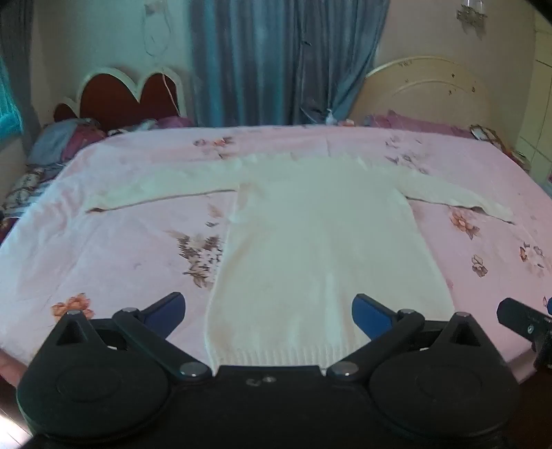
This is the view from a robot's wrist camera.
Does the spot at <180, 177> appear deeper in the image than the spot at <314, 360>? Yes or no? Answer: yes
Please tell me the depth of the spot at <250, 60> as seen from the camera. In metres, please. Answer: 1.492
Estimate the distance from the camera to the spot at <398, 181>. In metres, please. Answer: 0.576
Of the two, the spot at <269, 330> and the spot at <447, 95>, which one is farther back? Answer: spot at <447, 95>
Depth to the spot at <335, 106>, please. In metres, please. Answer: 1.694
How far off is the spot at <269, 330> from the spot at <250, 60>? In metres, please. Answer: 1.788
Any idea how far the spot at <447, 95> is from the spot at <314, 360>? In metres, please. Answer: 2.301
